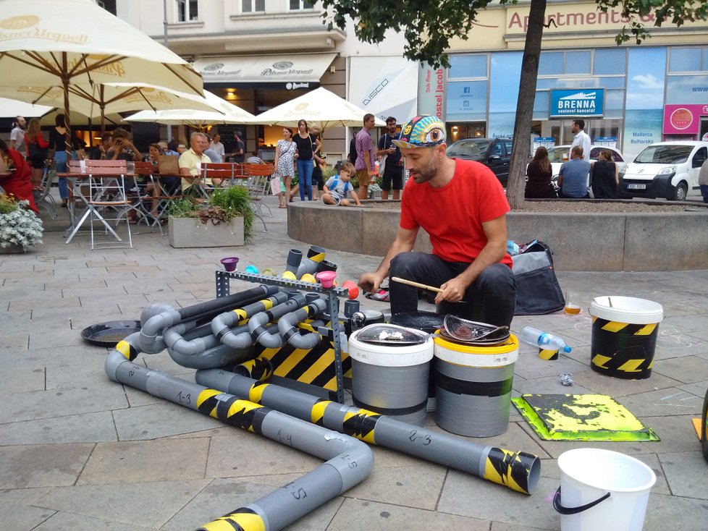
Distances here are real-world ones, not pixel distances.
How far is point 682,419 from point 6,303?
506cm

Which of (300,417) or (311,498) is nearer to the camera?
(311,498)

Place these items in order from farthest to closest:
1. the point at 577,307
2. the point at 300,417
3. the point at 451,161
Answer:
the point at 577,307 > the point at 451,161 > the point at 300,417

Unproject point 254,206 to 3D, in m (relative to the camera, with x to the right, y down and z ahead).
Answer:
(-1.77, -1.05, 11.42)

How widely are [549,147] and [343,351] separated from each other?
17.4 m

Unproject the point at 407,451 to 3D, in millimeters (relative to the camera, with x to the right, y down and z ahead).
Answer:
(229, 799, 2766)

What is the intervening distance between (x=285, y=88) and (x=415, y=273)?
19128 mm

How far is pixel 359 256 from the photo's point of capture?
25.9 feet

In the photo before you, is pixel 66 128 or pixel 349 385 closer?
pixel 349 385

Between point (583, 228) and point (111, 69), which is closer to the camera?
point (583, 228)

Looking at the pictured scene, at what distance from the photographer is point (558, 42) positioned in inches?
838

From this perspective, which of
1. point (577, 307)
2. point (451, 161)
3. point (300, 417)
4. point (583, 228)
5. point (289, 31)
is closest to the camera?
point (300, 417)

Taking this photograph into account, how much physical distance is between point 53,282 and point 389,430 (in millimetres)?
4634

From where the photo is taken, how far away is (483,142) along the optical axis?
1591cm

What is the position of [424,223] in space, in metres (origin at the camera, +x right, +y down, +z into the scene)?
(0.41, -0.24, 3.78)

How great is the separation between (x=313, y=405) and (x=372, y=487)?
556mm

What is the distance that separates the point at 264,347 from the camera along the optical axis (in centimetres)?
354

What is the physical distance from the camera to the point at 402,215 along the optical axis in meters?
3.91

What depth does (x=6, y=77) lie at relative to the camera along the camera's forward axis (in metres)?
8.75

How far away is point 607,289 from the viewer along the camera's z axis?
20.5ft

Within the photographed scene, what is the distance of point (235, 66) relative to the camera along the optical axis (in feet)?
74.0

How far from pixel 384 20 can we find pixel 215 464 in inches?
216

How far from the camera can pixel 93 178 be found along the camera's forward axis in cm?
916
